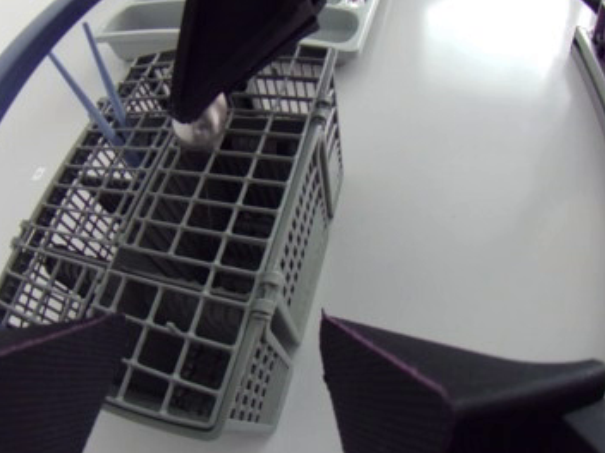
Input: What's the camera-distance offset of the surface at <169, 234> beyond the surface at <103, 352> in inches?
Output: 3.4 inches
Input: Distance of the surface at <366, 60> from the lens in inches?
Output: 15.5 inches
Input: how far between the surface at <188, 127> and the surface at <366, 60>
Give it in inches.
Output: 11.3 inches
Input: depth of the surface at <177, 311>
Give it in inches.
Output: 6.0 inches
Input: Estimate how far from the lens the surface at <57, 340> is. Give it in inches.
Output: 2.5 inches
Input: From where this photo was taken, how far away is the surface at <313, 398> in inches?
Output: 9.1 inches
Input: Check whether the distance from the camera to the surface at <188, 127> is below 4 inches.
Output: no
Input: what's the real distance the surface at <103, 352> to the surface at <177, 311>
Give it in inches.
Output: 2.7 inches
